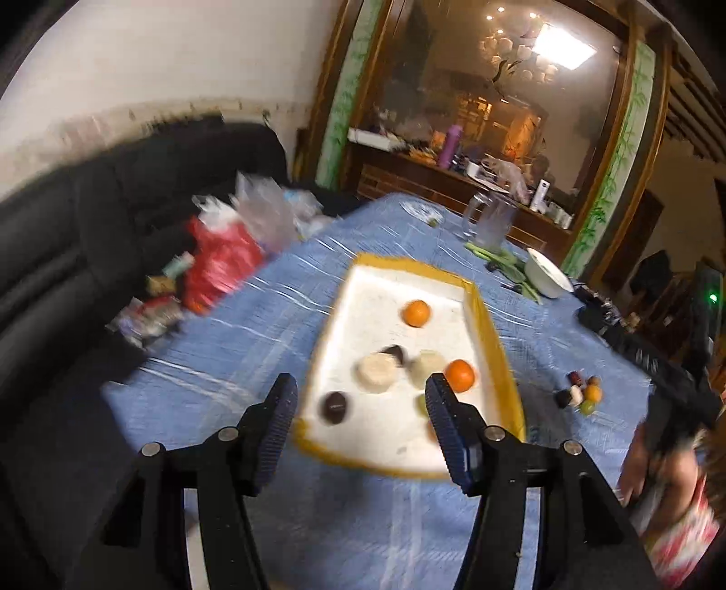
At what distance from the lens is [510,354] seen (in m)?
0.353

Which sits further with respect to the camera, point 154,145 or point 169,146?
point 169,146

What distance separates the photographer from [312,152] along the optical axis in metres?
1.429

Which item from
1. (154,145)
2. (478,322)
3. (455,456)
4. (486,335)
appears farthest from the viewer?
(154,145)

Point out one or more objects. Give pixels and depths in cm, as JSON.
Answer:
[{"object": "orange", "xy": [416, 313], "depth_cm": 33.6}, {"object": "dark fruit", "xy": [335, 407], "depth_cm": 21.7}, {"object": "blue desk", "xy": [236, 345], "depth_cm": 23.7}, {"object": "yellow-rimmed white tray", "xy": [492, 345], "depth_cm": 30.2}]

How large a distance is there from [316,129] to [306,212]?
692 mm

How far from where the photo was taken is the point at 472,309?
0.377 m

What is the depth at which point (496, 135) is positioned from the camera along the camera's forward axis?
107.0cm

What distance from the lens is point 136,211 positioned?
23.29 inches

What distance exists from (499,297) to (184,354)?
18.67 inches

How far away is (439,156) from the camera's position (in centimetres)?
115.1

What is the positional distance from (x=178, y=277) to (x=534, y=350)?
85.6cm

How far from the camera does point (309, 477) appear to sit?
0.564 feet

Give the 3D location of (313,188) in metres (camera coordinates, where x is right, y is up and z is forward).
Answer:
(-0.241, 0.588, 1.306)

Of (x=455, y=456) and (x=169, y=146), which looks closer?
(x=455, y=456)

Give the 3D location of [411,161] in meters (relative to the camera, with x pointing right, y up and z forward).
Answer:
(0.234, 0.674, 1.173)

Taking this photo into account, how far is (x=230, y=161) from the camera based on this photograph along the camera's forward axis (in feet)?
3.000

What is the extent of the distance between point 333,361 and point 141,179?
83.4 centimetres
